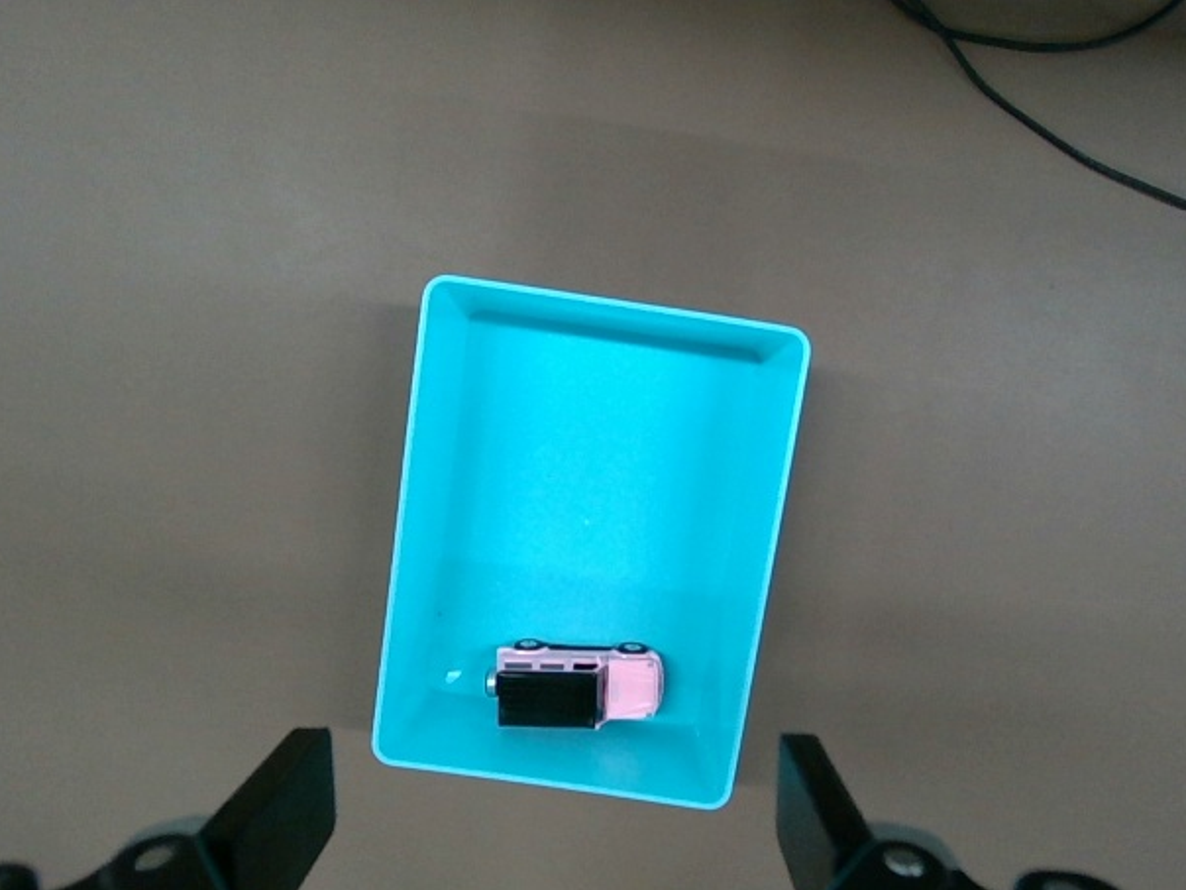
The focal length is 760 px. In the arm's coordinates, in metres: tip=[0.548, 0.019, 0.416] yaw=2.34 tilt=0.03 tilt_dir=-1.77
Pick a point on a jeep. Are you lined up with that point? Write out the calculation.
Jeep: pixel (578, 688)
Where the gripper would land: (601, 500)
Offset right in the picture ≈ -0.018 m
Offset up in the picture ≈ -0.130 m
Picture right, in the arm's axes = (cos(yaw), sin(yaw)) = (cos(2.34), sin(2.34)) = (-0.696, 0.718)
Picture up, in the arm's axes = (-sin(yaw), cos(yaw)) = (-0.718, -0.696)
Move = offset right × picture right + offset up × picture up = -0.018 × (-0.696, 0.718) + (-0.130) × (-0.718, -0.696) = (0.106, 0.078) m
Target = tip + move = (0.548, 0.019) + (0.106, 0.078) = (0.654, 0.097) m
Distance to move = √(0.106² + 0.078²) = 0.132 m
Lined up (within 0.02 m)? 0.132 ≥ 0.02, so no
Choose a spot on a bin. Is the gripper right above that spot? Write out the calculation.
Bin: pixel (590, 470)
Where the gripper would land: (601, 500)
Offset right in the picture ≈ -0.008 m
Offset up in the picture ≈ 0.023 m
Picture right, in the arm's axes = (cos(yaw), sin(yaw)) = (cos(2.34), sin(2.34)) = (-0.696, 0.718)
Picture up, in the arm's axes = (-sin(yaw), cos(yaw)) = (-0.718, -0.696)
Move = offset right × picture right + offset up × picture up = -0.008 × (-0.696, 0.718) + 0.023 × (-0.718, -0.696) = (-0.011, -0.022) m
Target = tip + move = (0.548, 0.019) + (-0.011, -0.022) = (0.537, -0.003) m
Distance to move = √((-0.011)² + (-0.022)²) = 0.025 m
Lined up (within 0.02 m)? 0.025 ≥ 0.02, so no
